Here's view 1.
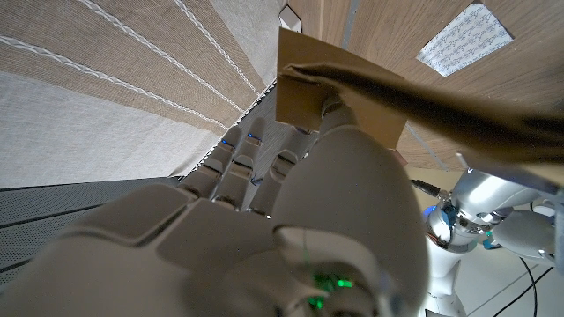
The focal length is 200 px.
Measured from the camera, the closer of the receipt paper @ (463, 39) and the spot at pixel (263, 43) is the receipt paper @ (463, 39).
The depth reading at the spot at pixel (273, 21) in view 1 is 674 millimeters.
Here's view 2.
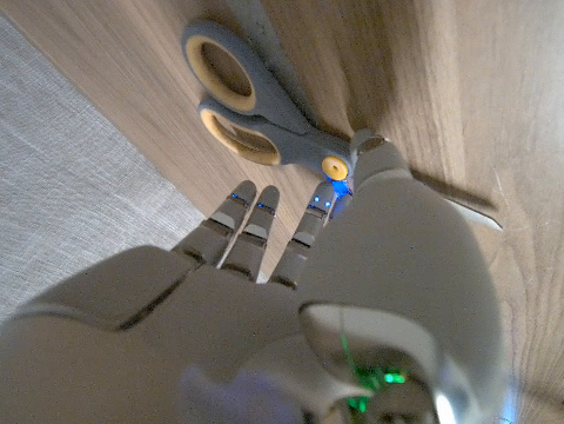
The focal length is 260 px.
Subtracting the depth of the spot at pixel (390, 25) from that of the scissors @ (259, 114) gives 66 millimeters.
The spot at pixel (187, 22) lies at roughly 156 millimeters from the camera.
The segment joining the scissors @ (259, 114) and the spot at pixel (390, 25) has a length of 87 millimeters.
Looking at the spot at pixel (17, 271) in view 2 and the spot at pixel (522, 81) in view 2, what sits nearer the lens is the spot at pixel (522, 81) in view 2.
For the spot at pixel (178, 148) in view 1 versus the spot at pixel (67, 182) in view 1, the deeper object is the spot at pixel (178, 148) in view 1.
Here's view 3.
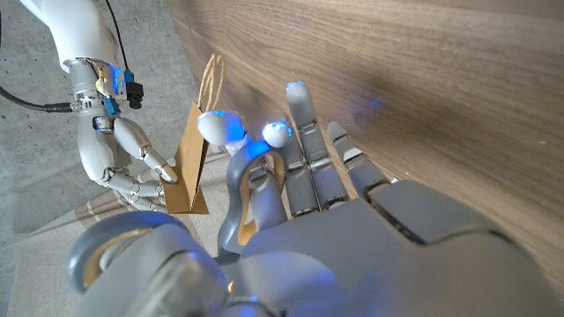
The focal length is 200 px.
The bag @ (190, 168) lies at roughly 306 millimeters from the camera.
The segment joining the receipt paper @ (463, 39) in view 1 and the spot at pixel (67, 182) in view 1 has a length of 924 millimeters.
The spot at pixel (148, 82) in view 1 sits 501 millimeters from the camera.
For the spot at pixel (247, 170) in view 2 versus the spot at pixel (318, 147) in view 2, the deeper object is the spot at pixel (247, 170) in view 2.
